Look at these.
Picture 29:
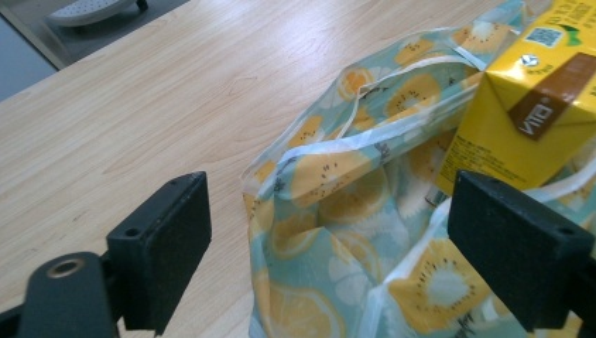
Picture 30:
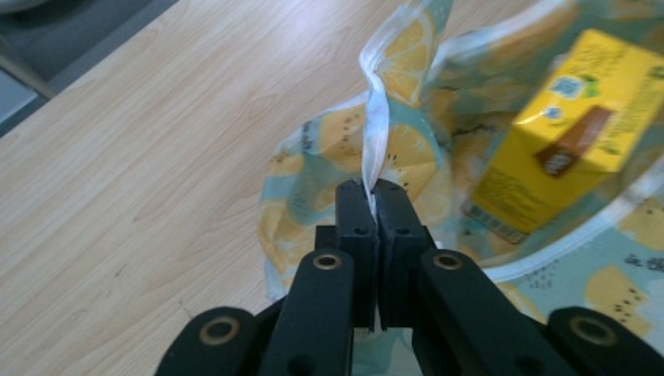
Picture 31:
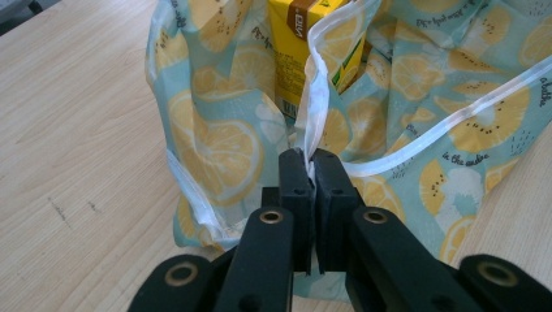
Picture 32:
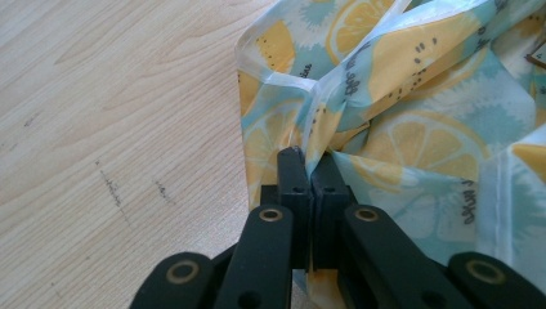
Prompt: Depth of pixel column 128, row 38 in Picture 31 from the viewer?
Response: 13.0 in.

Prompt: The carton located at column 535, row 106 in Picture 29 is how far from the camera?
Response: 4.2 in.

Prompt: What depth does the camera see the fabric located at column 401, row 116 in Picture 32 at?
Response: 4.1 in.

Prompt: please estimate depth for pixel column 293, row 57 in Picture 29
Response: 11.7 in.

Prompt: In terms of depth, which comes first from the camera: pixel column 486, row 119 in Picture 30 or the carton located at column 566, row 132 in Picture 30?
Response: The carton located at column 566, row 132 in Picture 30.

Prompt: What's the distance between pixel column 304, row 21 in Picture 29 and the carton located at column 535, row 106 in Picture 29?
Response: 10.5 in.

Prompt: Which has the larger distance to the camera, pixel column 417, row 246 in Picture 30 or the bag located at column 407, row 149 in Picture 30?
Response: The bag located at column 407, row 149 in Picture 30.

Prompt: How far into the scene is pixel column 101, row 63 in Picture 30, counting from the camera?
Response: 13.8 in.

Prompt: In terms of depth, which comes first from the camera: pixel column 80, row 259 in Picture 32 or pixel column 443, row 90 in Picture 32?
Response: Pixel column 443, row 90 in Picture 32.

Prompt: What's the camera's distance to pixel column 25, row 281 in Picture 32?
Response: 5.1 in.

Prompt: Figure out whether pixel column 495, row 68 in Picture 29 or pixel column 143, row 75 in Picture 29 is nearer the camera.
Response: Pixel column 495, row 68 in Picture 29.

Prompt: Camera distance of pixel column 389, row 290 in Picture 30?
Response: 3.2 in.

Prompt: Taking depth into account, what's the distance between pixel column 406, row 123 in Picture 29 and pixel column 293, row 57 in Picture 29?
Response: 6.7 in.

